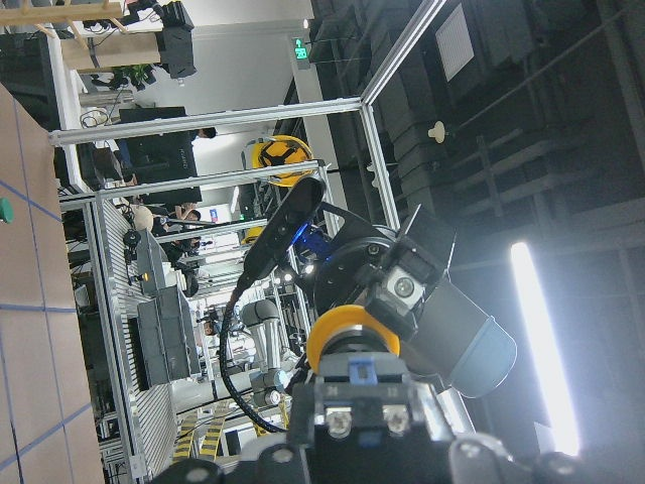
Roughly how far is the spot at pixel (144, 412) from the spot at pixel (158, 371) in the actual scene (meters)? 0.23m.
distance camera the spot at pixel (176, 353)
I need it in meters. 1.97m.
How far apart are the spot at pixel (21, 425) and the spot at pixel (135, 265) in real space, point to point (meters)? 1.57m.
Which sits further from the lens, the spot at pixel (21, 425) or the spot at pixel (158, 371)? The spot at pixel (158, 371).
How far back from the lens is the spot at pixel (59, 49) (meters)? 1.87m.
